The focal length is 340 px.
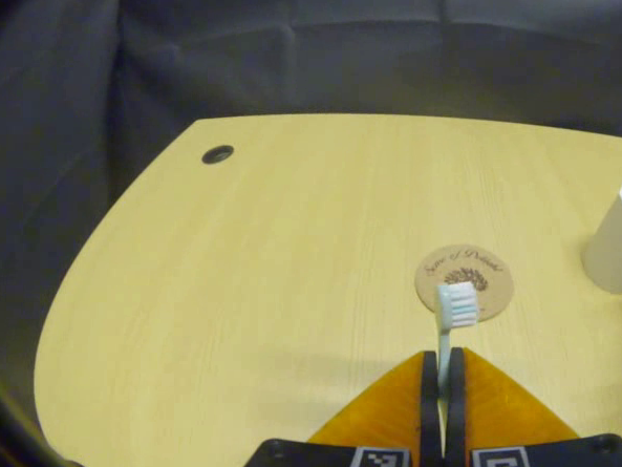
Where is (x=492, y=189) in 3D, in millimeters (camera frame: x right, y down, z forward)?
(241, -68, 399)

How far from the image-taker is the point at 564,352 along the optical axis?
219 millimetres

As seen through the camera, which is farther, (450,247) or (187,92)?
(187,92)

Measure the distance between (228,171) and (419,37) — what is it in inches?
18.12

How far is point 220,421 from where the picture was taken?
0.247 m

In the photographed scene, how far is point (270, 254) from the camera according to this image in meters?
0.380

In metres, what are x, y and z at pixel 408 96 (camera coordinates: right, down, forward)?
(0.185, -0.327, 0.626)

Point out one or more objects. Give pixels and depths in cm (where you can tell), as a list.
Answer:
- round brown coaster (480, 278)
- toothbrush (455, 313): 11.4 cm
- desktop (243, 304): 33.5 cm

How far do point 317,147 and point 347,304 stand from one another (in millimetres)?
332

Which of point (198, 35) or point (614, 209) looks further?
point (198, 35)

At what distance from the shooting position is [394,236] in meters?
0.366

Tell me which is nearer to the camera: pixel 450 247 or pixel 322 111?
pixel 450 247

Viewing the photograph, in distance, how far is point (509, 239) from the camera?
12.96 inches

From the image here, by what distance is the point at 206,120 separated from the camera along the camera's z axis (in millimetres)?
733

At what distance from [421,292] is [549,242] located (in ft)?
0.572

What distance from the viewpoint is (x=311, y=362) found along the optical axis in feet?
0.906

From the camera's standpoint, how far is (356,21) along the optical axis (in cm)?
55.3

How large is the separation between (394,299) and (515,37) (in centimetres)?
61.4
